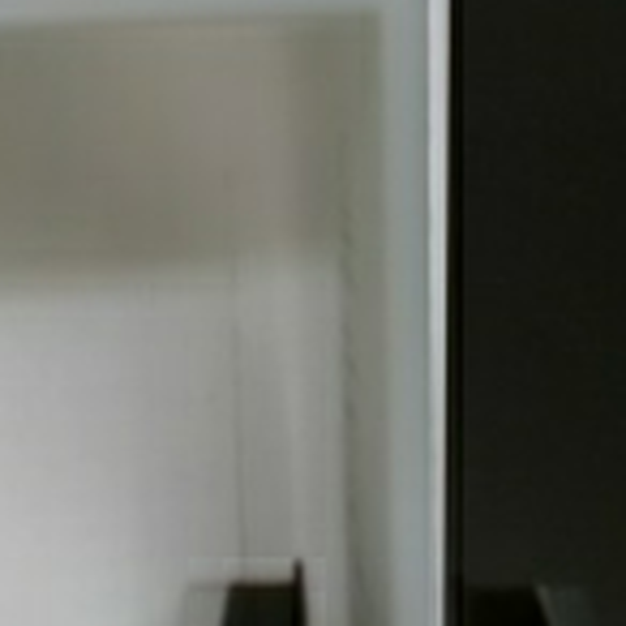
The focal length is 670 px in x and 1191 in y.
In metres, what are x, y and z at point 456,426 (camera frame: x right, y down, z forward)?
(0.040, 0.018, 0.186)

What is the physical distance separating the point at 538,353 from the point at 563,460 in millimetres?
21

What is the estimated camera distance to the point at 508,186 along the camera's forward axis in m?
0.183

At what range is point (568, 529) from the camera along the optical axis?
0.199 meters

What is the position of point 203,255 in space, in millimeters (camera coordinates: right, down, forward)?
(-22, -7, 138)

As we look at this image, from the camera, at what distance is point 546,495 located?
7.74 inches

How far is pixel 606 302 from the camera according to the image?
0.628 ft

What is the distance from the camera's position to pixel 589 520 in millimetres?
199

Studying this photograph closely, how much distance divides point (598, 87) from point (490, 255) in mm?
39

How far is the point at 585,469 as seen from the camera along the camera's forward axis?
19.7cm

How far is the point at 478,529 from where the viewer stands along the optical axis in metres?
0.191

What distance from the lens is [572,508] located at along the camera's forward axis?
198 mm

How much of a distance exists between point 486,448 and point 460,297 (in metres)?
0.026

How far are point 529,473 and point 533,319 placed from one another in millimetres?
26

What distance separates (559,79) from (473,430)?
0.194 ft

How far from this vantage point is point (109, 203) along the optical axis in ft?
0.442

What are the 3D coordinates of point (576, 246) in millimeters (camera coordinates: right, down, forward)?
(74, -11, 189)

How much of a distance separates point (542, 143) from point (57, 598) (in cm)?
13.6
